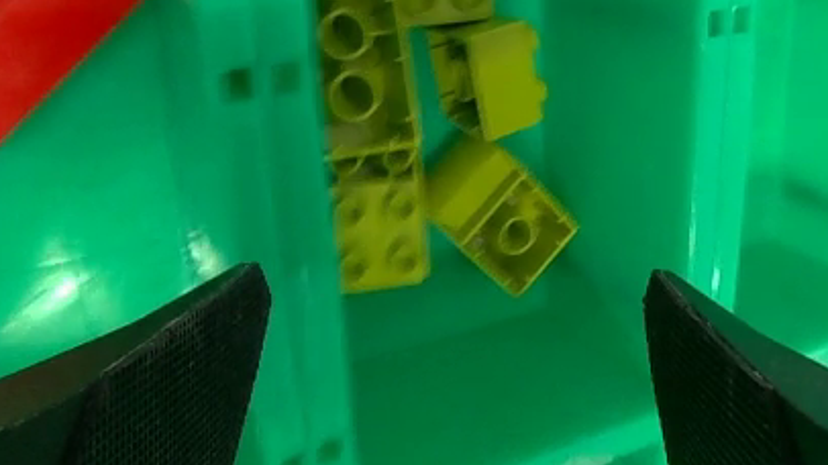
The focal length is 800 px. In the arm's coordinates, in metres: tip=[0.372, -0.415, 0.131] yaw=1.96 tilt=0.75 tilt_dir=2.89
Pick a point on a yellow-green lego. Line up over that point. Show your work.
Yellow-green lego: at (490, 204)
Spot straight below the gripper: (291, 147)
Error right in the image ≈ 0.055 m
Error up in the image ≈ -0.019 m
Image right, in the arm's axes = (cos(yaw), sin(yaw)) = (cos(1.96), sin(1.96)) = (-0.379, 0.925)
Image up, in the arm's axes = (-sin(yaw), cos(yaw)) = (-0.925, -0.379)
Move = error right * image right + error up * image up = 0.055 * (-0.379, 0.925) + (-0.019) * (-0.925, -0.379) = (-0.003, 0.058) m
New position = tip + move = (0.372, -0.415) + (-0.003, 0.058) = (0.369, -0.357) m
Distance to move = sqrt((-0.003)^2 + 0.058^2) = 0.058 m
Already lined up (within 0.02 m)? 0.058 >= 0.02, so no
